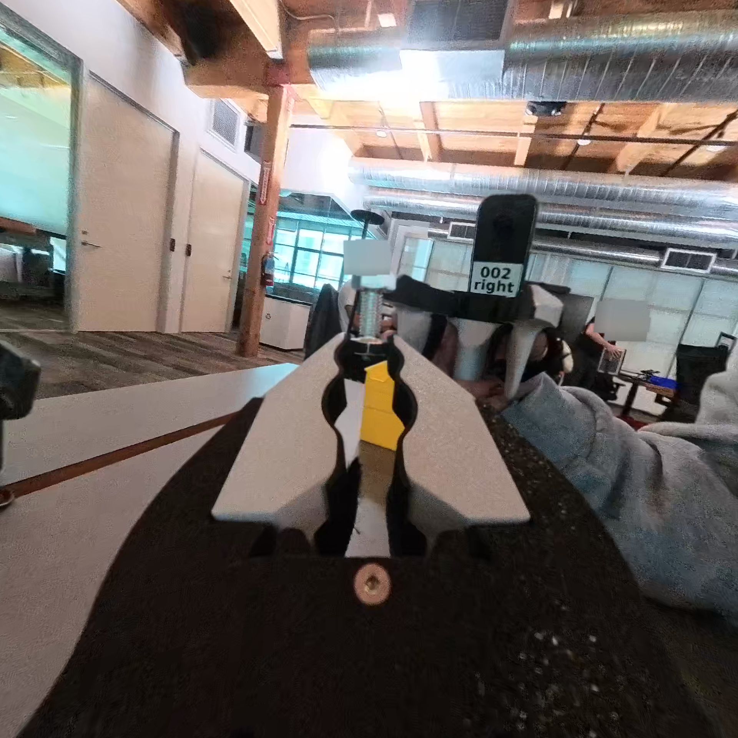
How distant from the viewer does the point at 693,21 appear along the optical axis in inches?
68.29

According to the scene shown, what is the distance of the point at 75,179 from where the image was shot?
286.8 cm

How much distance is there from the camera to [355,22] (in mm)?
2876

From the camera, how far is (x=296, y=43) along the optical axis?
3049 millimetres

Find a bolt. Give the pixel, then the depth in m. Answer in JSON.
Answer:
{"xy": [369, 315], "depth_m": 0.130}

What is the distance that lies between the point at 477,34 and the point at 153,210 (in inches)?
141.97

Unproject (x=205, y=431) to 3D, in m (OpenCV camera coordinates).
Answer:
(-0.193, 0.074, 0.366)

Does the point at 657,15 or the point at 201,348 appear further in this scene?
the point at 201,348

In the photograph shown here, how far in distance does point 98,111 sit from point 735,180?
7.036 m

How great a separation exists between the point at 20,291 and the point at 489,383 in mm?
4826

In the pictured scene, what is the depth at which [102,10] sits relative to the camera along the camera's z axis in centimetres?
273.0

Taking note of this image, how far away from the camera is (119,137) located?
312.3cm

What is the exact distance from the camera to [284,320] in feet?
15.085

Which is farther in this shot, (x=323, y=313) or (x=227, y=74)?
(x=227, y=74)

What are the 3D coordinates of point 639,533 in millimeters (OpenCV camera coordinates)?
(215, 131, 245)

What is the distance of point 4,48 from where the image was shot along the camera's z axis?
7.782ft

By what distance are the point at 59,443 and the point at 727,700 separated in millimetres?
522

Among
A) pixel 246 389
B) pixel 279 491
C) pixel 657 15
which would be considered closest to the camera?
pixel 279 491
